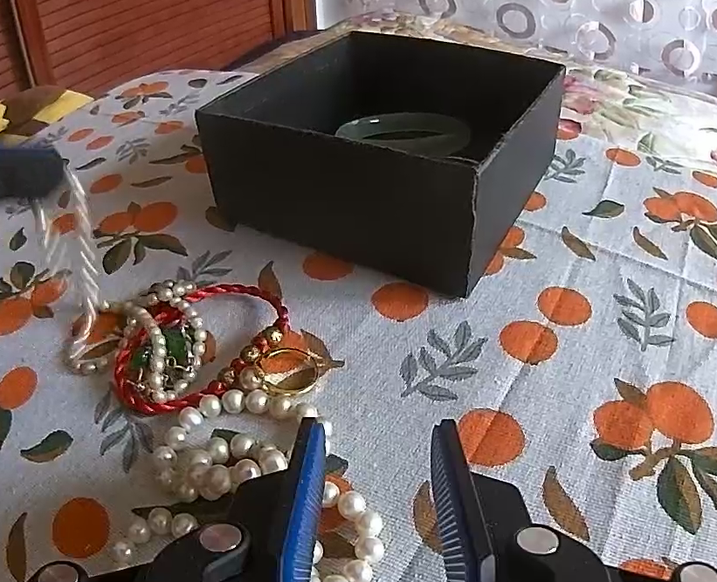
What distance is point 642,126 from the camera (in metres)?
0.916

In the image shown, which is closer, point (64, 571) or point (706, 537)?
point (64, 571)

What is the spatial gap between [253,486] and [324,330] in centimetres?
10.3

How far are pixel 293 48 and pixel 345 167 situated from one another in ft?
3.650

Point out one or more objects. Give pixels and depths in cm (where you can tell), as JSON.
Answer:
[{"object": "pearl necklace", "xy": [80, 249]}, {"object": "orange-print cloth", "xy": [688, 326], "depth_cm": 18.0}, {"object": "gold ring", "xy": [287, 374]}, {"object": "black box", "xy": [335, 188], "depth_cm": 19.6}, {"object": "green bangle", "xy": [401, 127]}, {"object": "red cord bracelet", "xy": [243, 290]}]

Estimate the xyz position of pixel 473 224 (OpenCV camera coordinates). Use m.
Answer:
(0.038, -0.022, 0.173)

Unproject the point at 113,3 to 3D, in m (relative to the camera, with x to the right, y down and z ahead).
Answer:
(-0.473, -0.553, 0.853)

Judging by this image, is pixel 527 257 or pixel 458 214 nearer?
pixel 458 214

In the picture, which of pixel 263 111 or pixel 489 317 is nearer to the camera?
pixel 489 317

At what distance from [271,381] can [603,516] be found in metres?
0.113

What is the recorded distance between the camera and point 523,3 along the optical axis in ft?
5.825

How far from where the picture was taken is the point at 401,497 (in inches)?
5.61

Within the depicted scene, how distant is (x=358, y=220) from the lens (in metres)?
0.201

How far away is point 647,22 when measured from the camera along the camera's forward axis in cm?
157.1

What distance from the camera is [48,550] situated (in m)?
0.130

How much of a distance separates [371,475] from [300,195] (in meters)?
0.112

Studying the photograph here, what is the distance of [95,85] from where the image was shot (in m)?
0.892

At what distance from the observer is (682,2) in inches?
57.10
